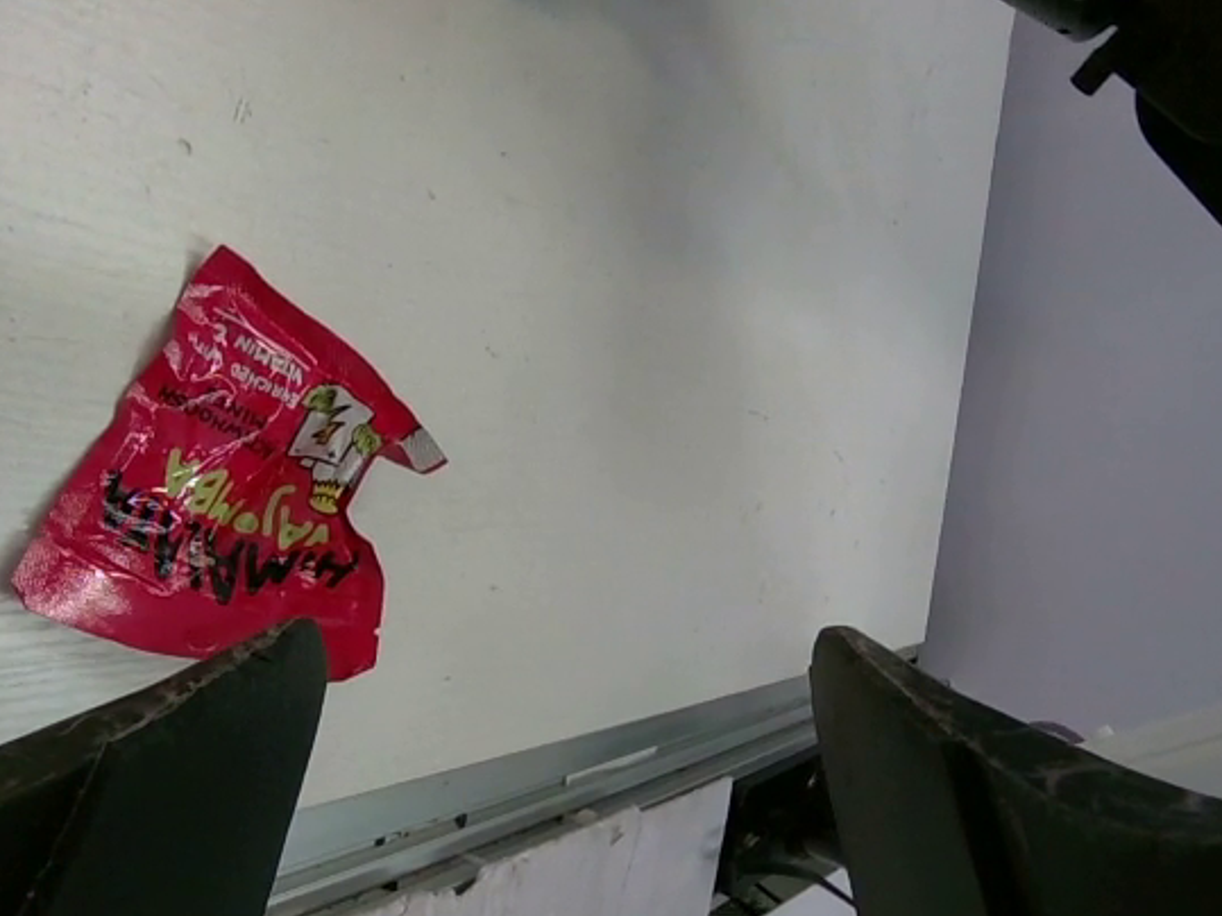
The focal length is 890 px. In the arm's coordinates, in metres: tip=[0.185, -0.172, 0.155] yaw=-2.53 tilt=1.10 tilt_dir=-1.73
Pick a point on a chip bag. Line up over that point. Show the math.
Chip bag: at (200, 531)
Going straight down, the gripper lands at: (165, 549)
Gap right in the picture ≈ 0.009 m
Gap up in the picture ≈ 0.004 m
Picture right, in the arm's axes = (cos(yaw), sin(yaw)) = (cos(-2.53), sin(-2.53)) = (-0.819, -0.574)
Picture up, in the arm's axes = (-sin(yaw), cos(yaw)) = (0.574, -0.819)
Move = gap right * picture right + gap up * picture up = 0.009 * (-0.819, -0.574) + 0.004 * (0.574, -0.819) = (-0.005, -0.008) m
New position = tip + move = (0.185, -0.172) + (-0.005, -0.008) = (0.180, -0.180) m
Distance to move = sqrt((-0.005)^2 + (-0.008)^2) = 0.009 m
Lined up before the move (within 0.02 m)? 0.009 < 0.02, so yes
